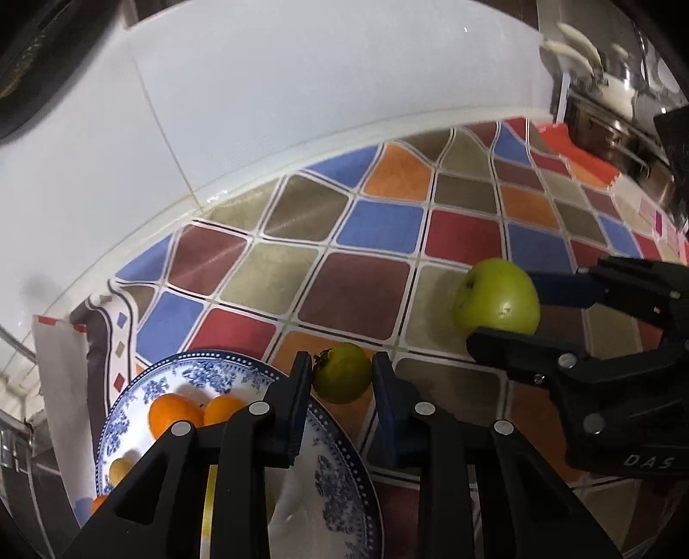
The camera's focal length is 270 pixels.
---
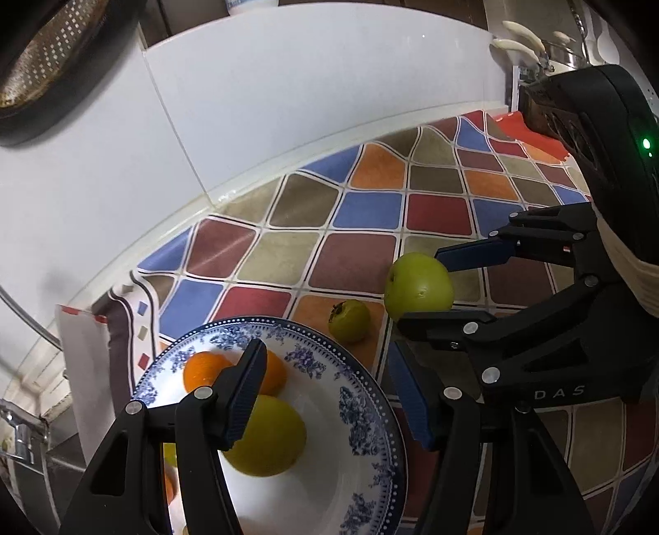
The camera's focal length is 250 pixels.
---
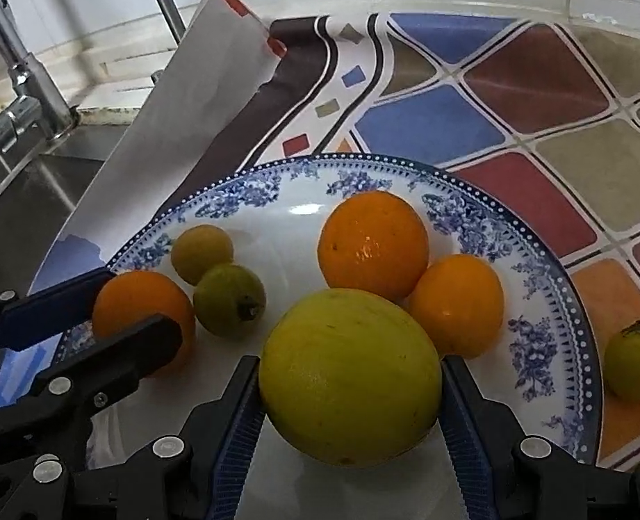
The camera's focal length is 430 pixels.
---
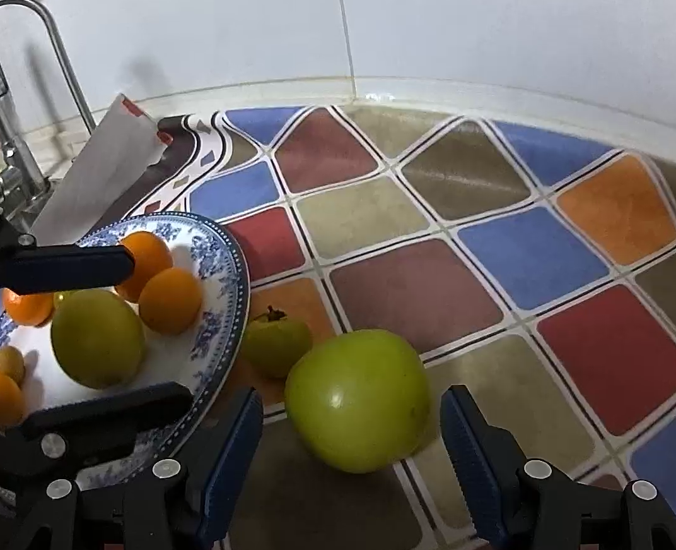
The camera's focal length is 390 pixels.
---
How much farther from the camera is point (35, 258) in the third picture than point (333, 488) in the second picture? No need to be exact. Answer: 187mm
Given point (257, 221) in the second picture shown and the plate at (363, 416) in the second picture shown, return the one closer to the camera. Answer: The plate at (363, 416) in the second picture shown
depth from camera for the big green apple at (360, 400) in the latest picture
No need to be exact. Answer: Roughly 110mm
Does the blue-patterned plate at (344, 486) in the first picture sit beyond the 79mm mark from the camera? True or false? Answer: True
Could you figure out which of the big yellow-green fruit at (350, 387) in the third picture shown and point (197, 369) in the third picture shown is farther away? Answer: Point (197, 369) in the third picture shown
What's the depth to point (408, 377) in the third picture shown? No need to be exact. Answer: Roughly 101mm
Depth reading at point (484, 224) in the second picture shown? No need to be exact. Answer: Roughly 221mm
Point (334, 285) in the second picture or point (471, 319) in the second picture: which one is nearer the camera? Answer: Point (471, 319) in the second picture
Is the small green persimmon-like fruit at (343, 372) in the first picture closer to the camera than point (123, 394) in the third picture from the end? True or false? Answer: True
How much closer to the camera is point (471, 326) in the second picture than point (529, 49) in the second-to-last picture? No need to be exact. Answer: 108mm
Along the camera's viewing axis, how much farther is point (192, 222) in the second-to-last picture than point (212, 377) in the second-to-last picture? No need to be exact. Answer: Roughly 49mm
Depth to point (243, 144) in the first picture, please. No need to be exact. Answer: Roughly 209mm
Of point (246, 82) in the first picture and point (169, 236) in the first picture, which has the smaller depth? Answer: Point (246, 82) in the first picture
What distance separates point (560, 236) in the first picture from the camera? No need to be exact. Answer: Roughly 197mm
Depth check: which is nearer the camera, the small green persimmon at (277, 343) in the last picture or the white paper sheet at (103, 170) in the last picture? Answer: The small green persimmon
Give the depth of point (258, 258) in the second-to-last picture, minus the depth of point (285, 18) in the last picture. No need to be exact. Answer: -64mm
